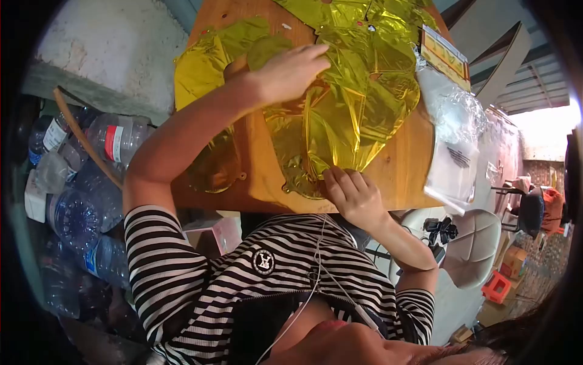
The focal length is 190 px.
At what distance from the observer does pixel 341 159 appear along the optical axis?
0.34 metres

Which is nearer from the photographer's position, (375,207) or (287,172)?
(375,207)

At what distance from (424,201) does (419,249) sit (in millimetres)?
127

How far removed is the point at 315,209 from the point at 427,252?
0.27 metres

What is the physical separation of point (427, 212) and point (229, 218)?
1027mm

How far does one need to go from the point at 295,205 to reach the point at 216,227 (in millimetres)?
612

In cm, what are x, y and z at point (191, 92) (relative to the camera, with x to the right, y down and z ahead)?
(-22.7, -18.6, 33.7)

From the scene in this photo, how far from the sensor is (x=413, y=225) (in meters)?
0.68

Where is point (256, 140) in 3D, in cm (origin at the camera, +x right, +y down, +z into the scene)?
(-7.3, -6.8, 35.0)

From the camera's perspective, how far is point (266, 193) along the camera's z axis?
355 mm

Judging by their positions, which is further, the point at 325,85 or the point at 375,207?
the point at 325,85

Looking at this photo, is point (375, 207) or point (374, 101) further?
point (374, 101)

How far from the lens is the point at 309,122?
336 millimetres

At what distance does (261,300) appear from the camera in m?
0.18

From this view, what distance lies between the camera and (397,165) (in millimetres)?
361

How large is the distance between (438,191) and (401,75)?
291 mm

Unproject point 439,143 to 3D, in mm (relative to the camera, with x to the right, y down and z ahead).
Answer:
(352, -78, 347)

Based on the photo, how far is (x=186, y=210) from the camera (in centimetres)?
113.9

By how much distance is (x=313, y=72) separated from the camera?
251 millimetres

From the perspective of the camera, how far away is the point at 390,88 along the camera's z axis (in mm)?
346

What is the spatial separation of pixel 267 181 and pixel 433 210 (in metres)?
0.76
